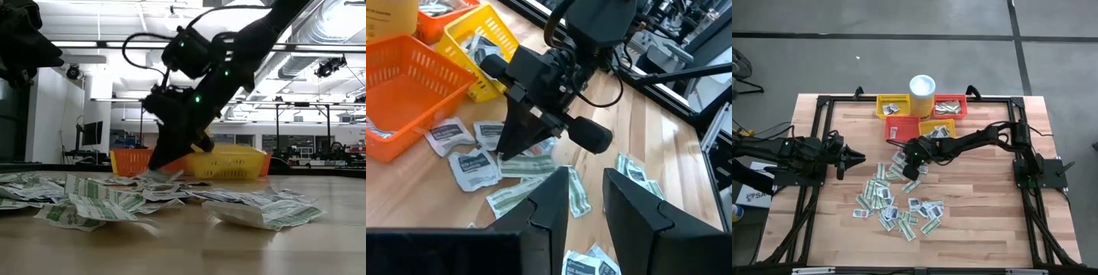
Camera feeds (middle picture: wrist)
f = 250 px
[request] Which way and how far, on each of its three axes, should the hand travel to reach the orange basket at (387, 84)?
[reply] 24.3 cm left, 1.4 cm up and 22.9 cm forward
